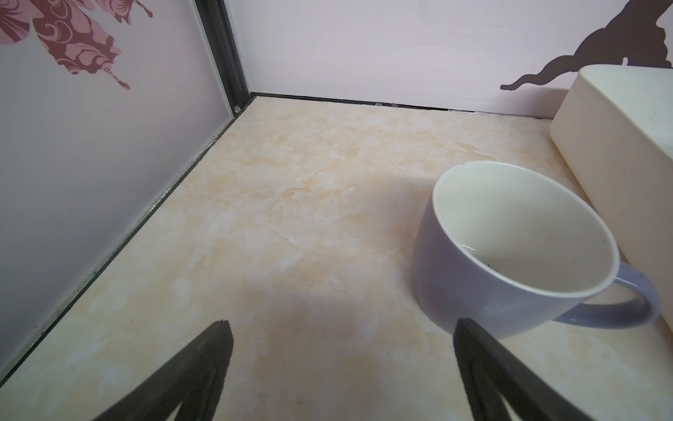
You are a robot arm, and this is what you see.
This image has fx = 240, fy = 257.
The range from the camera to the surface at column 175, row 146 is 33.1cm.
Of the surface at column 410, row 281 and the surface at column 476, row 58, the camera is closer to the surface at column 410, row 281.
The estimated depth of the surface at column 432, row 159 from the camera is 30.1cm.
The surface at column 175, row 146 and the surface at column 476, row 58 sit about 46.4cm from each other.
Along the camera's viewing axis, the surface at column 495, row 331 is 13.5cm out.
When the surface at column 351, row 259 and the surface at column 133, row 137 are compared by camera distance, the farther is the surface at column 133, row 137.
